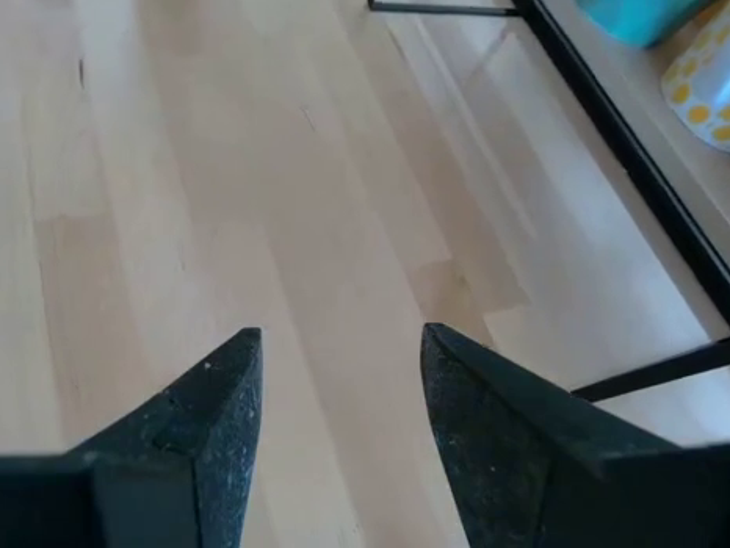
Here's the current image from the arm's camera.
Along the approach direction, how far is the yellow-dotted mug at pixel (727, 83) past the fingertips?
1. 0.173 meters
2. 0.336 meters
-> 1
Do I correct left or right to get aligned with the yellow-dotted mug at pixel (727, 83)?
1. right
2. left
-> 1
